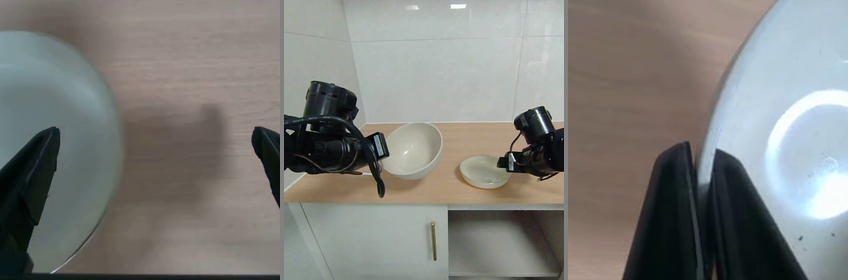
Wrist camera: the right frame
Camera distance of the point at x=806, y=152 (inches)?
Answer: It's 6.7 in away.
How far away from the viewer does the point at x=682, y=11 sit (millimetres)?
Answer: 264 mm, roughly.
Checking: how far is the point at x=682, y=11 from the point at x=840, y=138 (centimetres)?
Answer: Estimated: 13.1 cm.
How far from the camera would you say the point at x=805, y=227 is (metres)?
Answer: Approximately 0.171 m.
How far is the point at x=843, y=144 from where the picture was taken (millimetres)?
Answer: I'd say 175 mm.
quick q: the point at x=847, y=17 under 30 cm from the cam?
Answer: yes
